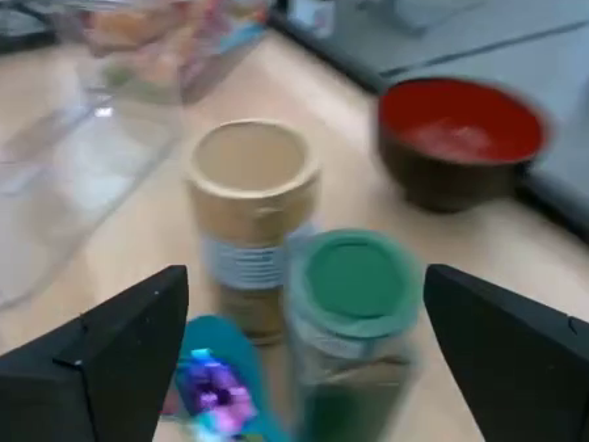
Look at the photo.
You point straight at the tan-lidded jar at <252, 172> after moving 16 millimetres left and 3 millimetres up.
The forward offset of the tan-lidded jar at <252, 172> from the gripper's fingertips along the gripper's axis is 91 millimetres.
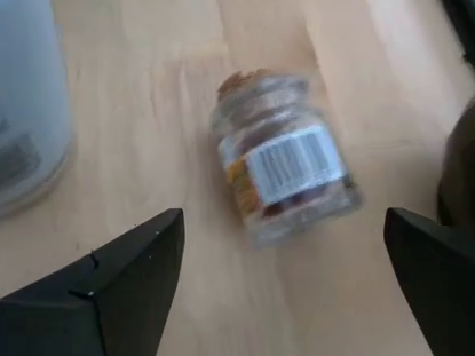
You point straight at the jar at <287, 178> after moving 2 millimetres right and 9 millimetres up.
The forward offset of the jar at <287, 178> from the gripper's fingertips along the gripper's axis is 12 millimetres.
